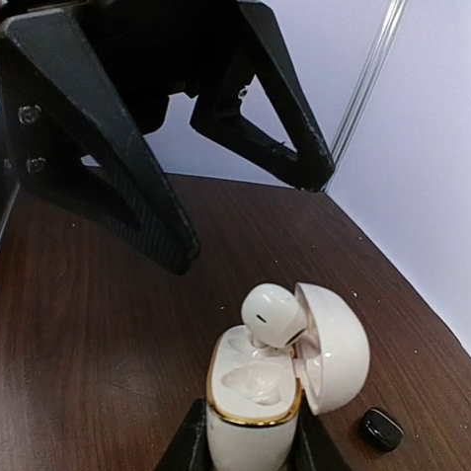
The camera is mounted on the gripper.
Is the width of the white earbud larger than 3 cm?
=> nope
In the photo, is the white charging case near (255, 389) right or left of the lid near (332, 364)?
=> left
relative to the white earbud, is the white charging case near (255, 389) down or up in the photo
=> down
